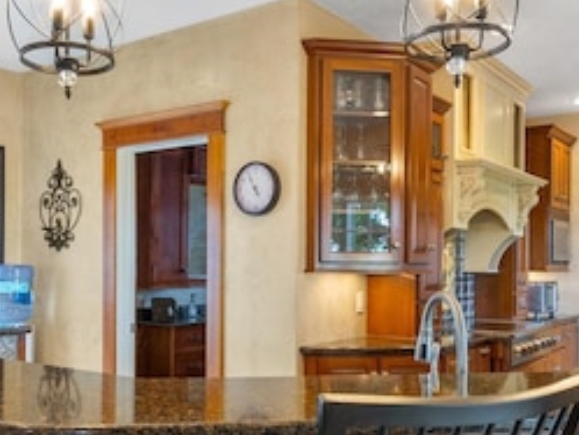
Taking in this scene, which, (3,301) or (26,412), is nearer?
(26,412)

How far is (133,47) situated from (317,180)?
5.31ft

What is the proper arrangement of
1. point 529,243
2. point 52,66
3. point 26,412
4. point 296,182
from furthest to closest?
point 529,243
point 296,182
point 52,66
point 26,412

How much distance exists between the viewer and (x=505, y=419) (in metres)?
1.00

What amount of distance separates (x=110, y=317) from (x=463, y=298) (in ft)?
8.49

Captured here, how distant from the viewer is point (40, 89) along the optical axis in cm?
521

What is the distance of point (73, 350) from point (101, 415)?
3754mm

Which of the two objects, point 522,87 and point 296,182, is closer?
point 296,182

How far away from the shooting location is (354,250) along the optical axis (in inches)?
153

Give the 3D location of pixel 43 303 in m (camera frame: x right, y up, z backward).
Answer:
(-1.79, -0.63, -5.13)

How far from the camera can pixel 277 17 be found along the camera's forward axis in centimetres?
388

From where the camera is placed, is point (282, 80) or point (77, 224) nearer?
point (282, 80)

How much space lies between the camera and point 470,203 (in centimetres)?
484

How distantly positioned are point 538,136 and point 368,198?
10.0 feet

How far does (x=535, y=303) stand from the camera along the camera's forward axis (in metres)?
6.56

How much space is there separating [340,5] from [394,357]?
1.94 m

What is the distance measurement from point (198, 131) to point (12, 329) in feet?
6.30

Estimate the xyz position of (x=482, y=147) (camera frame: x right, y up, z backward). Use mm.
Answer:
(1335, 483, -5053)

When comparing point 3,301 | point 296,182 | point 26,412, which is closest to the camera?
point 26,412

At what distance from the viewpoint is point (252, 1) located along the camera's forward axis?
3.88 metres

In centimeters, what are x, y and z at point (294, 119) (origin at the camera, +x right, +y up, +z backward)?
(2, 52, -381)

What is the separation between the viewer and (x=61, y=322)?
4987 millimetres

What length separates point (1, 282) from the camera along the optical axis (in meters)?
4.95
